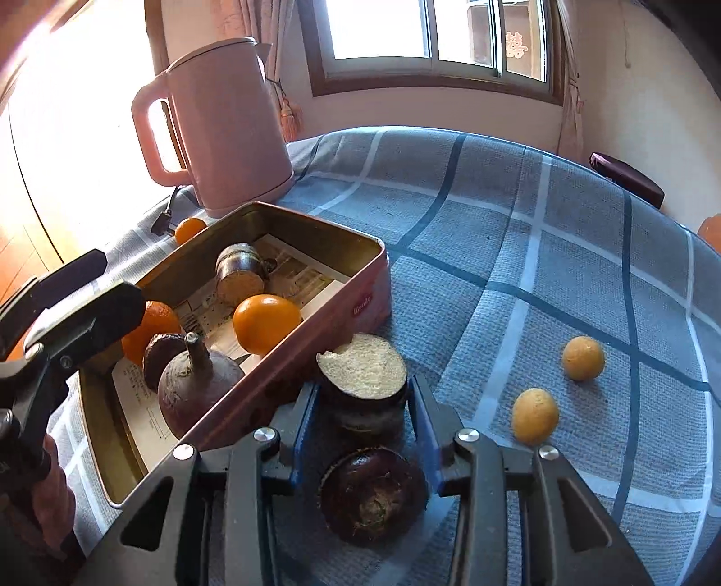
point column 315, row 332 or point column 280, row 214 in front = point column 315, row 332
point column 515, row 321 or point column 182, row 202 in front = point column 515, row 321
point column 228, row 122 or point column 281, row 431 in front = point column 281, row 431
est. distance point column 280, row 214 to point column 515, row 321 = 18.7 cm
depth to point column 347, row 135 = 32.7 cm
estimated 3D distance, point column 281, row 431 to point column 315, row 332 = 5.0 cm
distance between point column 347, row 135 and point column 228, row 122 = 16.3 cm
